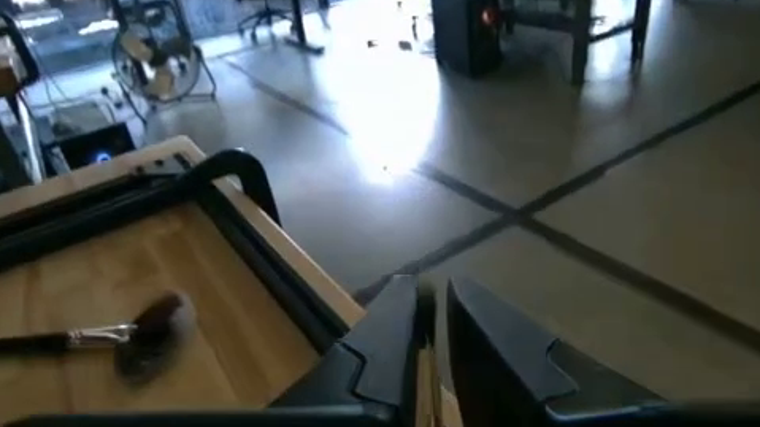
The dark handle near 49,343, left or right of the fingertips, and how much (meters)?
0.243 left

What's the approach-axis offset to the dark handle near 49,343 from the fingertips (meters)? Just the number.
0.198

